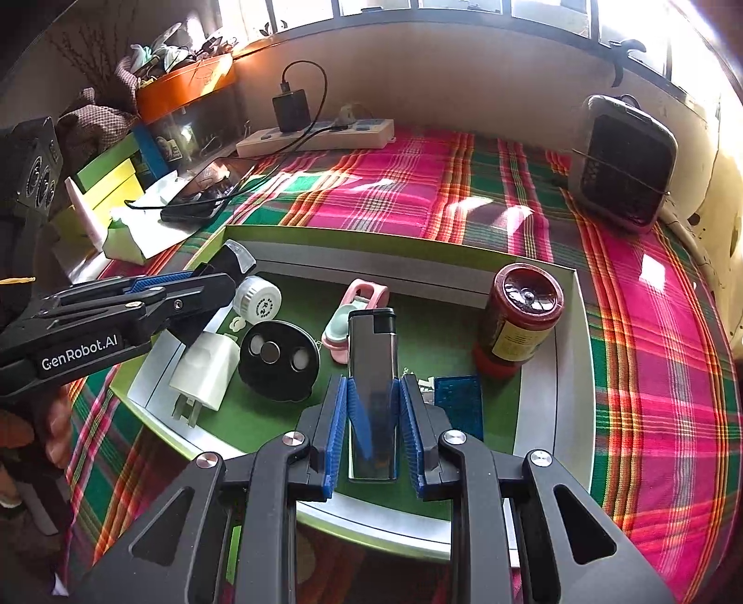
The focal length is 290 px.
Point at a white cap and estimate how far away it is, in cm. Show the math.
Position in the image: (258, 300)
Endpoints: (247, 322), (266, 280)
Size in pixels = sqrt((266 - 247)**2 + (322 - 280)**2) = 46 px
True size ~ 2.7 cm
Distance = focal length * true size / size in pixels = 290 * 2.7 / 46 = 17.0 cm
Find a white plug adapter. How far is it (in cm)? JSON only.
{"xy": [207, 377], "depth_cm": 13.1}
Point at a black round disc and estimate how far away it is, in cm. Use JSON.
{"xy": [280, 363], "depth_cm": 13.6}
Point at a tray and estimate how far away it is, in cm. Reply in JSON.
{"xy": [576, 372], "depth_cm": 11.0}
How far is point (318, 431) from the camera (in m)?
0.082
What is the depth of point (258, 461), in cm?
6.6
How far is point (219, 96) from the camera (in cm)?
40.2
